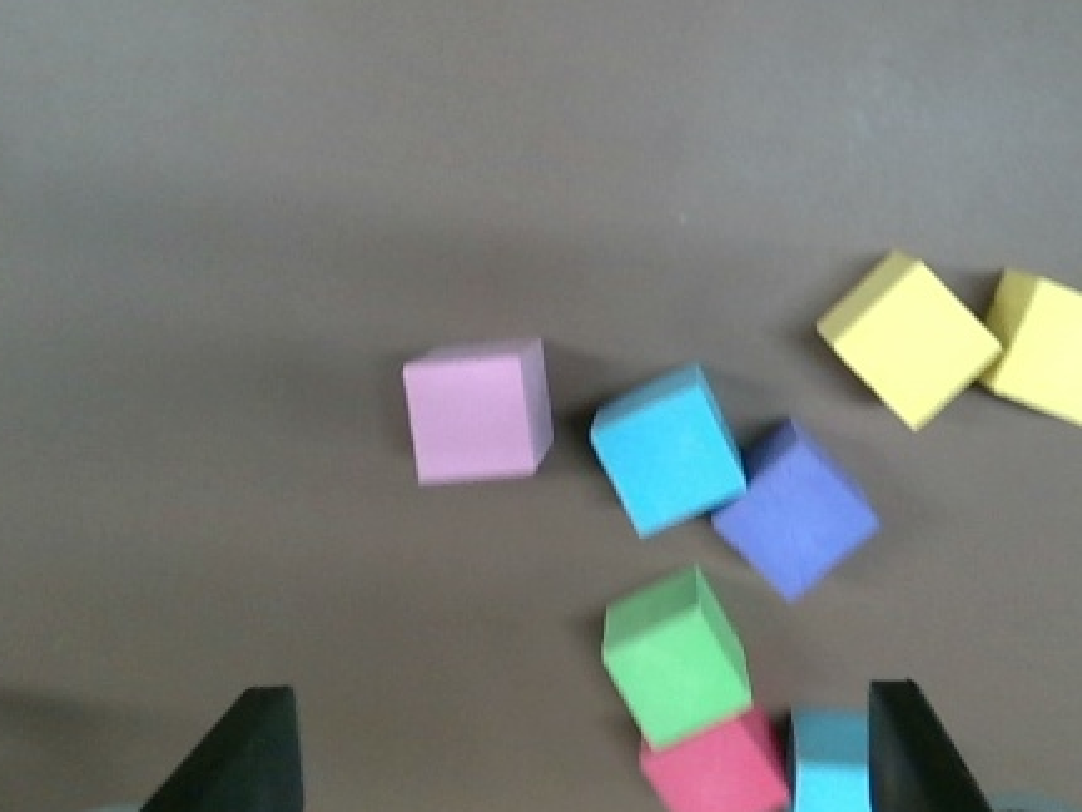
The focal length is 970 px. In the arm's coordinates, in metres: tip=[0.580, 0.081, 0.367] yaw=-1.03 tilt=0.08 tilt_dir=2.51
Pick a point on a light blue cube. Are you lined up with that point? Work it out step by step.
Light blue cube: at (662, 439)
Where the gripper would land: (676, 349)
Offset right in the image ≈ -0.005 m
Offset up in the image ≈ -0.035 m
Image right, in the arm's axes = (cos(yaw), sin(yaw)) = (cos(-1.03), sin(-1.03)) = (0.515, -0.857)
Image up, in the arm's axes = (-sin(yaw), cos(yaw)) = (0.857, 0.515)
Move = offset right · image right + offset up · image up = -0.005 · (0.515, -0.857) + (-0.035) · (0.857, 0.515) = (-0.033, -0.014) m
Goal = tip + move = (0.580, 0.081) + (-0.033, -0.014) = (0.547, 0.067) m
Distance to move = √((-0.033)² + (-0.014)²) = 0.036 m
Lined up (within 0.02 m)? 0.036 ≥ 0.02, so no
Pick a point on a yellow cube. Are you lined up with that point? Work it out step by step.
Yellow cube: at (902, 332)
Where the gripper would land: (676, 349)
Offset right in the image ≈ 0.111 m
Offset up in the image ≈ 0.018 m
Image right, in the arm's axes = (cos(yaw), sin(yaw)) = (cos(-1.03), sin(-1.03)) = (0.515, -0.857)
Image up, in the arm's axes = (-sin(yaw), cos(yaw)) = (0.857, 0.515)
Move = offset right · image right + offset up · image up = 0.111 · (0.515, -0.857) + 0.018 · (0.857, 0.515) = (0.073, -0.086) m
Goal = tip + move = (0.580, 0.081) + (0.073, -0.086) = (0.653, -0.005) m
Distance to move = √(0.073² + (-0.086)²) = 0.113 m
Lined up (within 0.02 m)? 0.113 ≥ 0.02, so no
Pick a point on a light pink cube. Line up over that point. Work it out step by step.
Light pink cube: at (479, 399)
Where the gripper would land: (676, 349)
Offset right in the image ≈ -0.093 m
Offset up in the image ≈ -0.014 m
Image right, in the arm's axes = (cos(yaw), sin(yaw)) = (cos(-1.03), sin(-1.03)) = (0.515, -0.857)
Image up, in the arm's axes = (-sin(yaw), cos(yaw)) = (0.857, 0.515)
Move = offset right · image right + offset up · image up = -0.093 · (0.515, -0.857) + (-0.014) · (0.857, 0.515) = (-0.060, 0.072) m
Goal = tip + move = (0.580, 0.081) + (-0.060, 0.072) = (0.520, 0.153) m
Distance to move = √((-0.060)² + 0.072²) = 0.094 m
Lined up before moving (within 0.02 m)? 0.094 ≥ 0.02, so no
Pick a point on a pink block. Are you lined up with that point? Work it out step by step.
Pink block: at (720, 778)
Where the gripper would land: (676, 349)
Offset right in the image ≈ 0.025 m
Offset up in the image ≈ -0.221 m
Image right, in the arm's axes = (cos(yaw), sin(yaw)) = (cos(-1.03), sin(-1.03)) = (0.515, -0.857)
Image up, in the arm's axes = (-sin(yaw), cos(yaw)) = (0.857, 0.515)
Move = offset right · image right + offset up · image up = 0.025 · (0.515, -0.857) + (-0.221) · (0.857, 0.515) = (-0.177, -0.135) m
Goal = tip + move = (0.580, 0.081) + (-0.177, -0.135) = (0.403, -0.054) m
Distance to move = √((-0.177)² + (-0.135)²) = 0.223 m
Lined up (within 0.02 m)? 0.223 ≥ 0.02, so no
